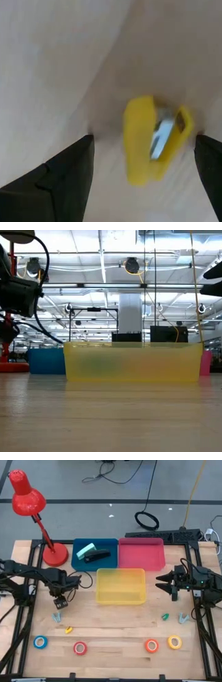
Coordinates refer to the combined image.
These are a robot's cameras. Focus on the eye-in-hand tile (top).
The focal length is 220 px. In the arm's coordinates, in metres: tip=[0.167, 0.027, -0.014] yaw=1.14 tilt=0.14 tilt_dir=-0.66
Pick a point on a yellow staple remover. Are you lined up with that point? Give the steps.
Yellow staple remover: at (154, 138)
Where the gripper would land: (142, 141)
Offset right in the image ≈ 0.004 m
Offset up in the image ≈ 0.010 m
Image right, in the arm's axes = (cos(yaw), sin(yaw)) = (cos(1.14), sin(1.14)) = (0.418, 0.909)
Image up, in the arm's axes = (-sin(yaw), cos(yaw)) = (-0.909, 0.418)
Move = offset right * image right + offset up * image up = 0.004 * (0.418, 0.909) + 0.010 * (-0.909, 0.418) = (-0.007, 0.008) m
New position = tip + move = (0.167, 0.027) + (-0.007, 0.008) = (0.160, 0.035) m
Distance to move = sqrt((-0.007)^2 + 0.008^2) = 0.011 m
Lined up (within 0.02 m)? 0.011 < 0.02, so yes
